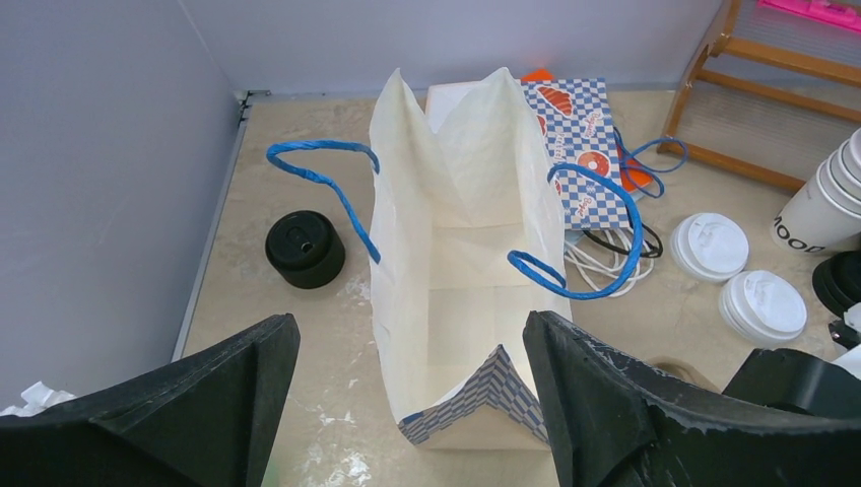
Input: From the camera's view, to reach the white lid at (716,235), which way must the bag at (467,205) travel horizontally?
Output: right
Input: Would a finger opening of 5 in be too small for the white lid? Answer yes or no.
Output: no
